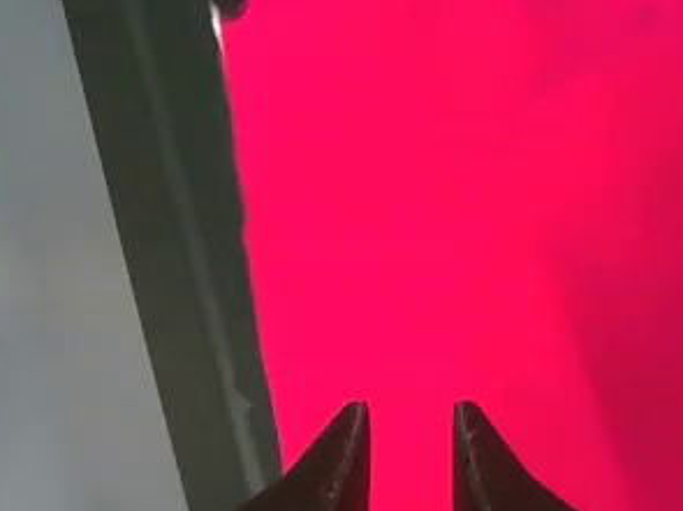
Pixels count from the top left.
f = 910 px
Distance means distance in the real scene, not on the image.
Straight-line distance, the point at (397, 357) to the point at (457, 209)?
1.9 inches
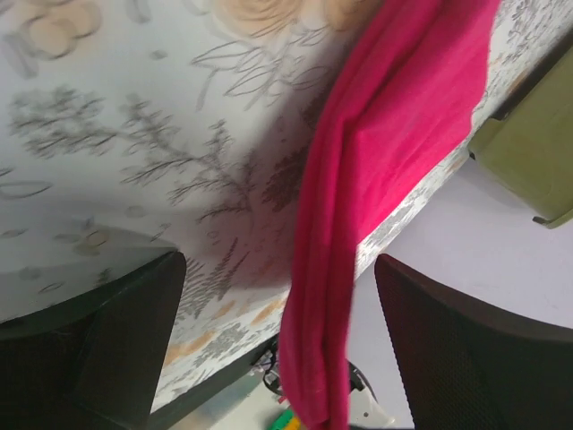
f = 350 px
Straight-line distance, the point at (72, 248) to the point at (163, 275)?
1.2 inches
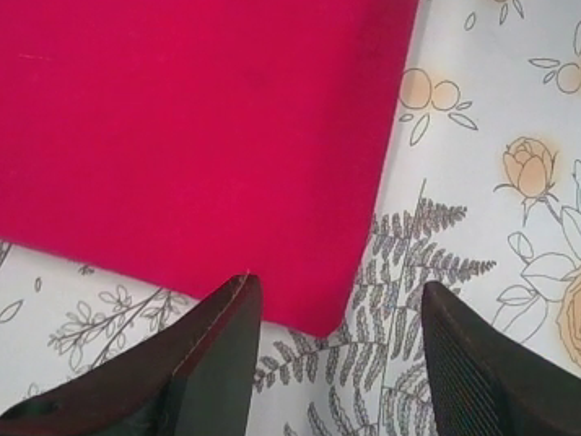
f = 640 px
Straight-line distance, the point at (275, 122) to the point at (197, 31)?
1.4 inches
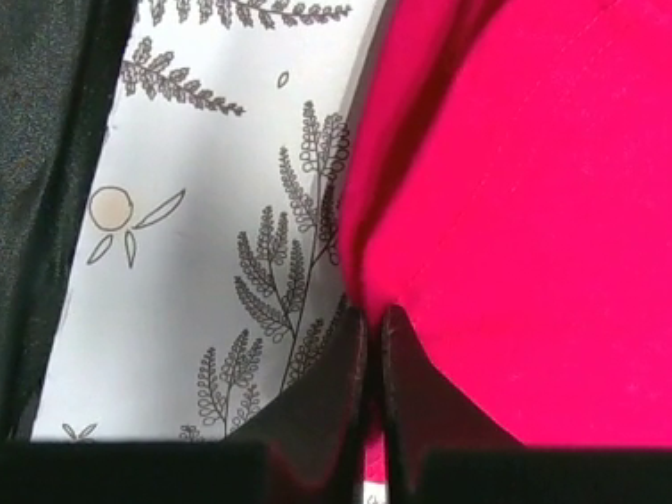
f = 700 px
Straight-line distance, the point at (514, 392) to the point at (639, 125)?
2.7 inches
